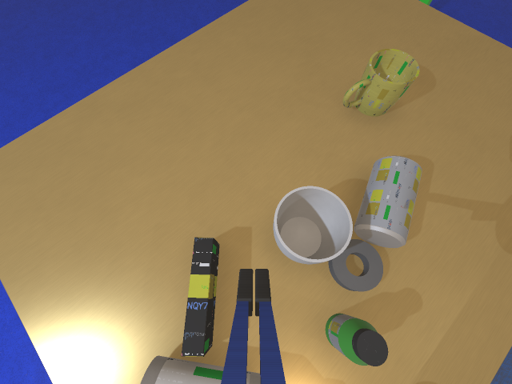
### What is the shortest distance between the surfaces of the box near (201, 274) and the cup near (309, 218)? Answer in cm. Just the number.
8

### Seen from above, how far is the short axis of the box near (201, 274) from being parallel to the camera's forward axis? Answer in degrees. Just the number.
89

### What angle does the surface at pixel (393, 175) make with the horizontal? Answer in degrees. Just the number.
24

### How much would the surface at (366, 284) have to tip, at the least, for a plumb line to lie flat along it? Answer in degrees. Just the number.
90

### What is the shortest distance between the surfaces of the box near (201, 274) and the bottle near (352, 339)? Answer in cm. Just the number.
15

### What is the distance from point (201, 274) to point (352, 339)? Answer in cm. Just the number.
18

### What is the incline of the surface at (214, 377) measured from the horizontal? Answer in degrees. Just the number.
60

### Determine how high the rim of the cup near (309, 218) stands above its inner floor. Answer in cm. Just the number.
9

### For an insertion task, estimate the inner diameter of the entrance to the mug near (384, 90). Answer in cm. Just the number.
7

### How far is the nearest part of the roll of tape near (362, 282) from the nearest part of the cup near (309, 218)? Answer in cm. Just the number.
1

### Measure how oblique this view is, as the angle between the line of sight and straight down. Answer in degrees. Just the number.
22

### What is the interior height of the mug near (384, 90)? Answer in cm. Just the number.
8

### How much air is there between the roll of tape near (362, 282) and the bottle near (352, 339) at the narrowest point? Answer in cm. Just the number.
3

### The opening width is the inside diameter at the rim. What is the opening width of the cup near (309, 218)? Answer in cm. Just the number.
8

